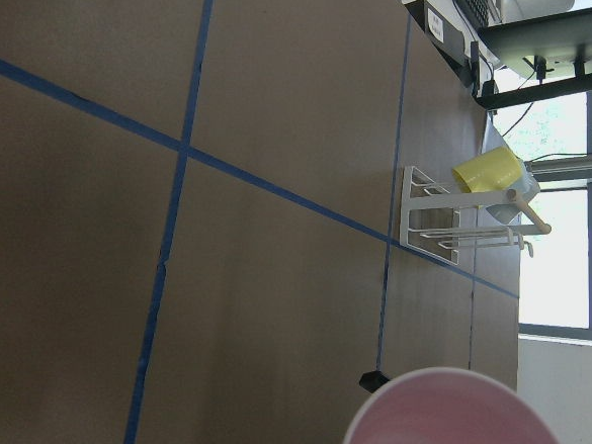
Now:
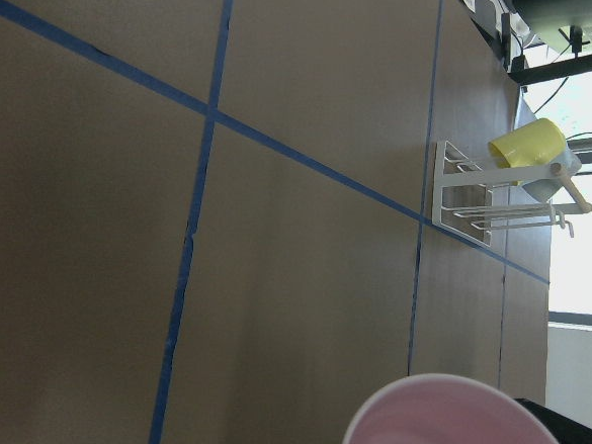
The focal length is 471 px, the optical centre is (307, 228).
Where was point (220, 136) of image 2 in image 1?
[192, 169]
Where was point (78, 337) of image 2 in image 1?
[56, 359]
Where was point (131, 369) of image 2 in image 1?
[105, 388]
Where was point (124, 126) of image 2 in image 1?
[102, 164]
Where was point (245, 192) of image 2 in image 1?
[216, 221]
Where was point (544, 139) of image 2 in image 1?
[502, 166]
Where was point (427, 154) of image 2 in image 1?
[394, 179]
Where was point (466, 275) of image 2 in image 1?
[433, 293]
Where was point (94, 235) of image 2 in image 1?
[72, 265]
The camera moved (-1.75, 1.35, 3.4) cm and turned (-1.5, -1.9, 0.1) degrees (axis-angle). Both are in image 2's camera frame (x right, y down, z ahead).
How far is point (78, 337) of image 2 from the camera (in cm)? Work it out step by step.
In image 1: (56, 359)
Lens distortion: small
Corrected for the turn = (56, 359) rotated by (1.5, 1.9, -0.1) degrees = (78, 344)
Parallax in y = 344 - 337 = 7 px, too small to triangulate
Estimated depth ~ 30.0 cm
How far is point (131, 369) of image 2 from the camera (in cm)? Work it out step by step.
In image 1: (105, 388)
Lens distortion: small
Corrected for the turn = (105, 388) rotated by (1.5, 1.9, -0.1) degrees = (125, 373)
Parallax in x = 125 - 131 = -6 px, too small to triangulate
Estimated depth ~ 32.8 cm
